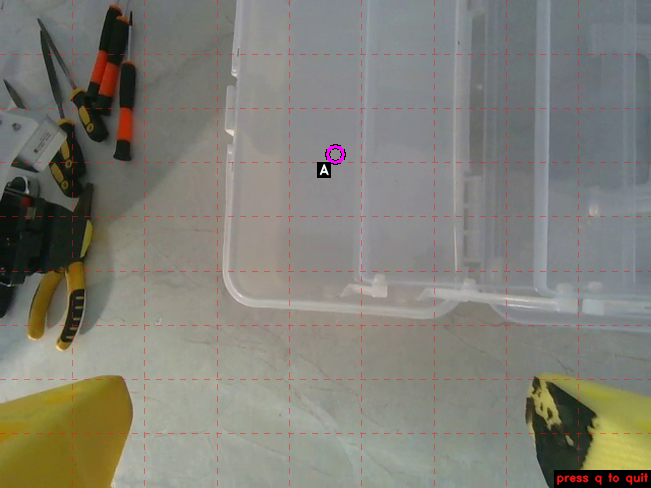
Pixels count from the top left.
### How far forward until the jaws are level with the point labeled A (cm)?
25.3 cm

